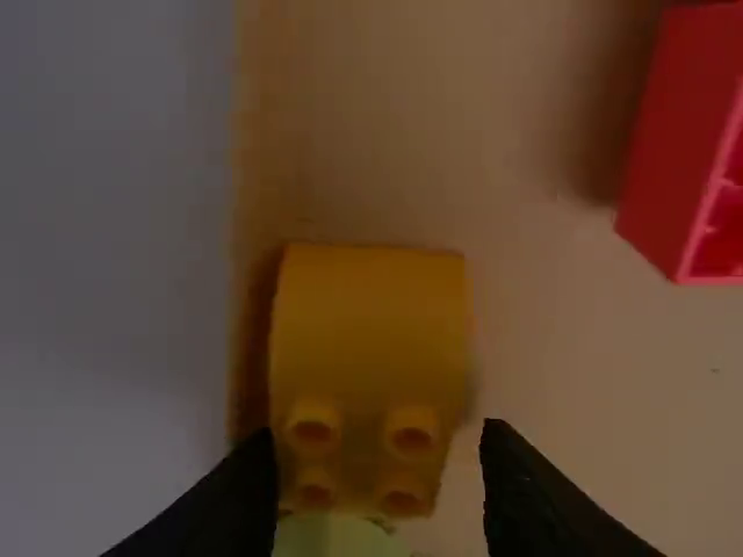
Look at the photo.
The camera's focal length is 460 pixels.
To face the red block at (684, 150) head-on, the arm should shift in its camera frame up.
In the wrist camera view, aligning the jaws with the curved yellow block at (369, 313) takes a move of 0.2 cm to the left and 3.4 cm up.
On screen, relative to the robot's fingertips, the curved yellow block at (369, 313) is higher.
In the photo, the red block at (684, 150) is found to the right of the gripper.
